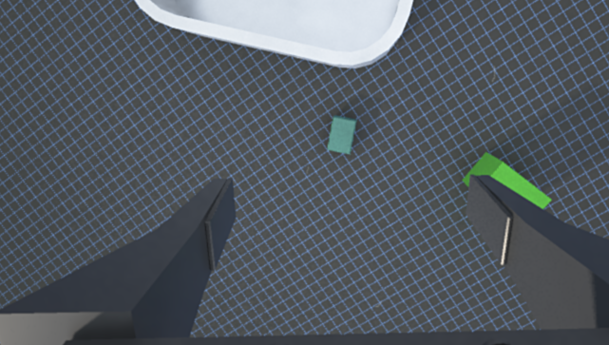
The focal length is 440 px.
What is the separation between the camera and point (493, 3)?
0.988 ft

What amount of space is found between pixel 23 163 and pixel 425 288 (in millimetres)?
349

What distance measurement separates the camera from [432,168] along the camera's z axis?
0.331 metres

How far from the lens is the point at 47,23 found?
0.355 meters

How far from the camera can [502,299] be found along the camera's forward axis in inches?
13.51

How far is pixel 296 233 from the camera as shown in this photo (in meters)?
0.358

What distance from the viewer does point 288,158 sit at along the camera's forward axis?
0.347 m

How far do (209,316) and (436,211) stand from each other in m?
0.212

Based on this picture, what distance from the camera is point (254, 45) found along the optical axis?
280mm

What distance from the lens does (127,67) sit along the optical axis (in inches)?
13.84

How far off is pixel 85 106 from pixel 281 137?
0.162 meters

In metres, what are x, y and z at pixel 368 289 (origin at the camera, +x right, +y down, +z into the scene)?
(0.053, 0.096, 0.358)

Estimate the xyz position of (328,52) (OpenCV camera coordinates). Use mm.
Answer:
(15, -76, 273)
